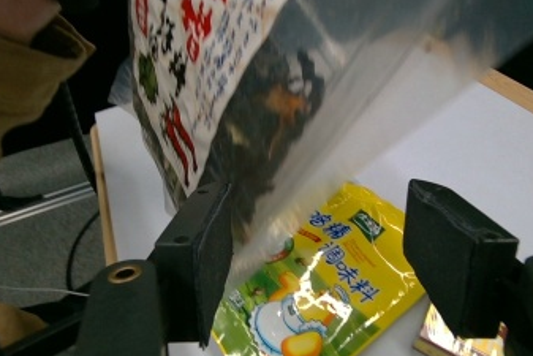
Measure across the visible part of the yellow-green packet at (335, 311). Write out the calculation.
True size ≈ 9.8 cm
Endpoints: (281, 252), (367, 345)
Size in the image = √((367 - 281)² + (345 - 252)²) = 127 px
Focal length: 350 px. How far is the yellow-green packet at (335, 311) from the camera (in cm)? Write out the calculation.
Distance from the camera = focal length · true size / size in the image = 350 · 9.8 / 127 = 27.0 cm
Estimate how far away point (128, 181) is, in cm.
39.1
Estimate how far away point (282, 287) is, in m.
0.273
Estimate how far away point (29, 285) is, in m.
1.038
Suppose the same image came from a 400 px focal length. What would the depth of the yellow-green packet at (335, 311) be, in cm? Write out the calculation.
Distance from the camera = focal length · true size / size in the image = 400 · 9.8 / 127 = 30.9 cm
